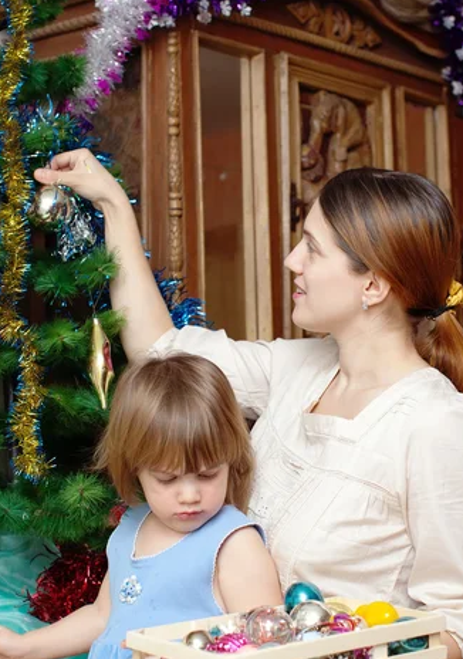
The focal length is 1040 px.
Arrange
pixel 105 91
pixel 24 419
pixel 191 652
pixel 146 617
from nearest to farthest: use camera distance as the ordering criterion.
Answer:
pixel 191 652 < pixel 146 617 < pixel 24 419 < pixel 105 91

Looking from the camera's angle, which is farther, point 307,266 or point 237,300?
point 237,300

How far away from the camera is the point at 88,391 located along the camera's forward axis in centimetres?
186

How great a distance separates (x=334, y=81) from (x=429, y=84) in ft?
1.55

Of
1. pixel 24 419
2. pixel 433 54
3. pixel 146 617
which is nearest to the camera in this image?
pixel 146 617

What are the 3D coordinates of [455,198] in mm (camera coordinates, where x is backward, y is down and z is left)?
(-3340, -423, -720)

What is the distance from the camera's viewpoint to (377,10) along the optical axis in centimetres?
294

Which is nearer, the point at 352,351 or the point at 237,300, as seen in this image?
the point at 352,351

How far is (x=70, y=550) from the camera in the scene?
1916 millimetres

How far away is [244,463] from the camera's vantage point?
167 centimetres

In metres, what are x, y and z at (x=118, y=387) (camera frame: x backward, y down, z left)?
(-1.64, 0.09, 0.18)

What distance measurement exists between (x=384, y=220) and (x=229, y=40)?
1071 mm

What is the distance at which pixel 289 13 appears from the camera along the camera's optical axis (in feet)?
8.91

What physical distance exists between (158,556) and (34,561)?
582 mm

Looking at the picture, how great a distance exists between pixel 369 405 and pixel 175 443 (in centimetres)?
33

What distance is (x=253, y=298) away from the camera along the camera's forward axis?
8.69ft

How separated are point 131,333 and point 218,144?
2.57ft

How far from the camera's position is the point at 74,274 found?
73.3 inches

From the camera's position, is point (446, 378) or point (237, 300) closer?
point (446, 378)

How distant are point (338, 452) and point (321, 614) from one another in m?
0.38

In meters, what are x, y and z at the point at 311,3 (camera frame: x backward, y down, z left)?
(-2.77, -0.87, -0.21)

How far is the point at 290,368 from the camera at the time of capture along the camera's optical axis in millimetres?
1944

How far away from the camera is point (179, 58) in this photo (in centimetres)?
238
